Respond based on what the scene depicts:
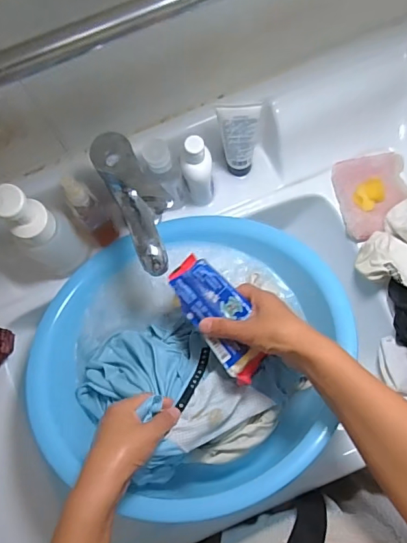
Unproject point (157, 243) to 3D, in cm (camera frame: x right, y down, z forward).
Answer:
(-4.9, -2.7, 51.1)

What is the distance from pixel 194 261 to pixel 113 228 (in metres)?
0.153

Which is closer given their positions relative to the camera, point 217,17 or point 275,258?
point 217,17

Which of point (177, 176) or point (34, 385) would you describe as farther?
point (177, 176)

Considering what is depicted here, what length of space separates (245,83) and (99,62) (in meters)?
0.182

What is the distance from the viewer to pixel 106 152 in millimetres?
497

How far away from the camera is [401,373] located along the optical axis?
1.812 ft

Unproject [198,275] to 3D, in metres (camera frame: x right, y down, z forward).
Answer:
(-0.005, 0.007, 0.508)

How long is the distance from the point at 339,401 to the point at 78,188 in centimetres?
35.6

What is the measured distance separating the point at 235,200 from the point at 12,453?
0.454 meters

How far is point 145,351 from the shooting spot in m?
0.563

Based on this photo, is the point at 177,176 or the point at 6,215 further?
the point at 177,176

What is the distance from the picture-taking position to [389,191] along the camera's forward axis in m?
0.616

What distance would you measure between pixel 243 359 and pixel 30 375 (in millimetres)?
252

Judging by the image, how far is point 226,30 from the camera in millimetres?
553

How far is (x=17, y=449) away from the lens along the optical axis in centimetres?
59.1

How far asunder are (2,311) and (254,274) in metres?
0.335

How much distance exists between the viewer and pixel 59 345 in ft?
1.879

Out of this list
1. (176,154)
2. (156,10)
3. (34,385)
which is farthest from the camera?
(176,154)

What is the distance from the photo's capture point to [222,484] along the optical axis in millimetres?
509

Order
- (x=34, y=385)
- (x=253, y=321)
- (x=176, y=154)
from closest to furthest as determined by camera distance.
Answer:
(x=253, y=321) < (x=34, y=385) < (x=176, y=154)

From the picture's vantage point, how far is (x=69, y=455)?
0.486 meters

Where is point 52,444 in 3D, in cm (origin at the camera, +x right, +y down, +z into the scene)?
(-16.5, 19.1, 48.8)
